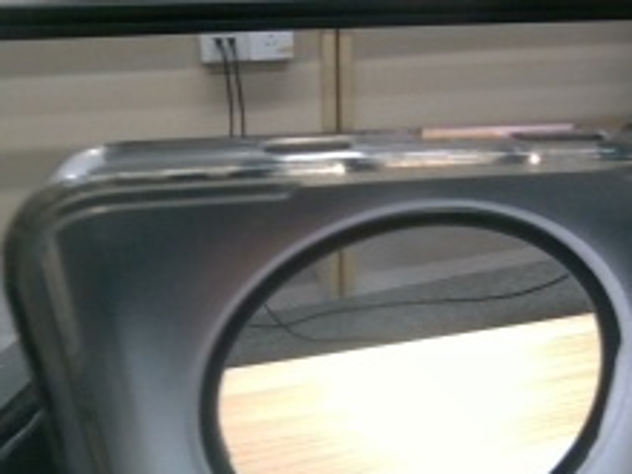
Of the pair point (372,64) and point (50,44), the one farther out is point (372,64).
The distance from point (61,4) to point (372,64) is 0.67 m.
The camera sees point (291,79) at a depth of 1.25 m.
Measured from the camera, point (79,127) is 1.19 m away.
